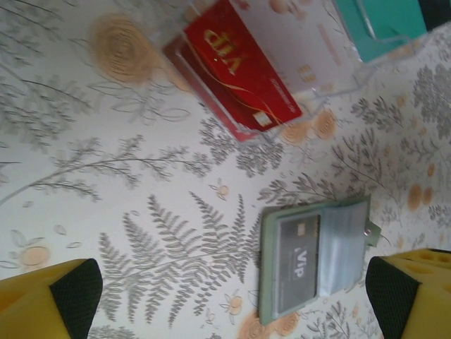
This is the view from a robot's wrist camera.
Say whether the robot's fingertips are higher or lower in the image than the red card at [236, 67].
Lower
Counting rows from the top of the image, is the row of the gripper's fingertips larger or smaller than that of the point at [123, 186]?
Larger
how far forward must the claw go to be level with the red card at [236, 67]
10.9 centimetres
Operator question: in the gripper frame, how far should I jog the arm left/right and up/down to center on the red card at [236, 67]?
Right: 0.3 centimetres, then up: 5.5 centimetres
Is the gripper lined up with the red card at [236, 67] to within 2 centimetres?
No
